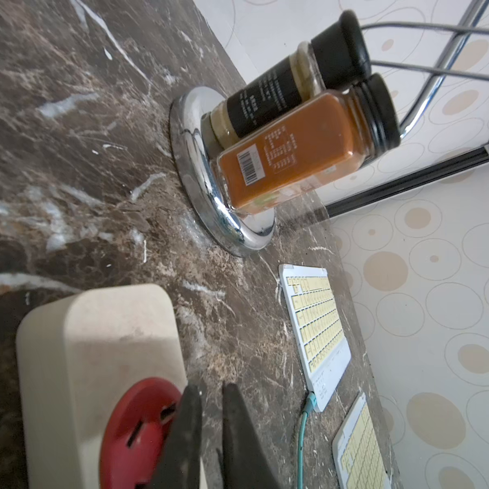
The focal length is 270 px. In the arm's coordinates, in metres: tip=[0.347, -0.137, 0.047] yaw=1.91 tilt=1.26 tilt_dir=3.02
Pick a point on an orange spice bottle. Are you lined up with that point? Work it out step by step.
Orange spice bottle: pixel (341, 129)
Going straight down, the gripper lands at: (129, 403)
Error right in the picture ≈ 0.038 m
Error up in the picture ≈ 0.126 m
Picture right, in the arm's axes = (cos(yaw), sin(yaw)) = (cos(1.91), sin(1.91)) = (-0.333, 0.943)
Picture up, in the arm's axes = (-sin(yaw), cos(yaw)) = (-0.943, -0.333)
Move = error right · picture right + error up · picture up = 0.038 · (-0.333, 0.943) + 0.126 · (-0.943, -0.333) = (-0.131, -0.006) m
New position = tip + move = (0.347, -0.137) + (-0.131, -0.006) = (0.216, -0.143) m
Length of the move = √((-0.131)² + (-0.006)²) = 0.131 m
Lined up (within 0.02 m)? 0.131 ≥ 0.02, so no
